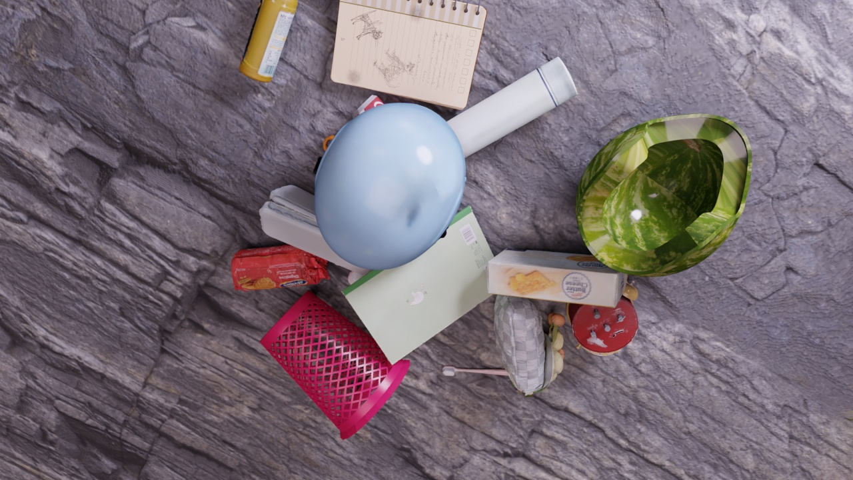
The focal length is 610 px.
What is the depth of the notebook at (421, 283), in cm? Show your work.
Edges: (366, 328), (489, 246)
Actual size parallel to the image plane ≈ 25.0 cm
Apparent size = √((489 − 366)² + (328 − 246)²) = 148 px
Distance = focal length × actual size / apparent size = 610 × 25.0 / 148 = 103.0 cm
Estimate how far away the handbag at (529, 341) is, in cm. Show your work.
Edges: (499, 295), (531, 395)
Actual size parallel to the image plane ≈ 18.5 cm
Apparent size = √((531 − 499)² + (395 − 295)²) = 105 px
Distance = focal length × actual size / apparent size = 610 × 18.5 / 105 = 107.5 cm
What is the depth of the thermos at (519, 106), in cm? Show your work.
Edges: (458, 138), (570, 73)
Actual size parallel to the image plane ≈ 20.2 cm
Apparent size = √((570 − 458)² + (138 − 73)²) = 129 px
Distance = focal length × actual size / apparent size = 610 × 20.2 / 129 = 95.5 cm
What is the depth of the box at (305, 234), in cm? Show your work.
Edges: (261, 224), (369, 271)
Actual size parallel to the image plane ≈ 19.8 cm
Apparent size = √((369 − 261)² + (271 − 224)²) = 118 px
Distance = focal length × actual size / apparent size = 610 × 19.8 / 118 = 102.4 cm
